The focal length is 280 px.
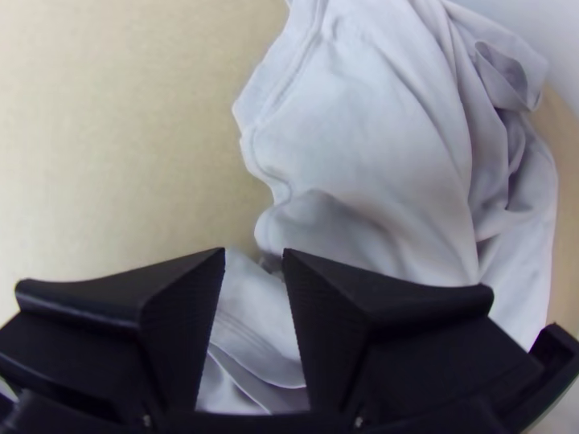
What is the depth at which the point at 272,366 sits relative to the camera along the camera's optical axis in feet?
0.455

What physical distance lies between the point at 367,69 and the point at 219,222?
13.4cm

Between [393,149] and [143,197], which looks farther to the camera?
[143,197]

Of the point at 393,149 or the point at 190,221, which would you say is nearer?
the point at 393,149

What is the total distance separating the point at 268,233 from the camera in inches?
6.05

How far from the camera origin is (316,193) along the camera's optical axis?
151mm

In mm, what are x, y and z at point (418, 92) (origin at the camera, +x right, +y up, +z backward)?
(80, 72, -141)

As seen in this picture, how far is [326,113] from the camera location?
0.147m

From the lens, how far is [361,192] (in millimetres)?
145

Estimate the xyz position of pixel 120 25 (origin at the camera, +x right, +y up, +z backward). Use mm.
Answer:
(-139, 159, -157)

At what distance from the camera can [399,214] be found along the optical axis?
0.141m

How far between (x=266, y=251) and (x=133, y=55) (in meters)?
0.178

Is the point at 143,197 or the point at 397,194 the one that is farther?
the point at 143,197

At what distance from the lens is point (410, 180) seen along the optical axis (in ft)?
0.459

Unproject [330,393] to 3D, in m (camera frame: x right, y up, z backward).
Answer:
(0.012, -0.047, -0.062)

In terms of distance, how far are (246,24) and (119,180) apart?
15.0 cm

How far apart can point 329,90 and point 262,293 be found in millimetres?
121

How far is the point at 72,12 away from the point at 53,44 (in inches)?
1.58

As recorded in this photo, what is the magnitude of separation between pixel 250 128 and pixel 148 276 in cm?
12.9

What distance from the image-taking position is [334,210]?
0.147 meters

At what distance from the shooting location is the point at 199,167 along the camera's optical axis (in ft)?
0.555
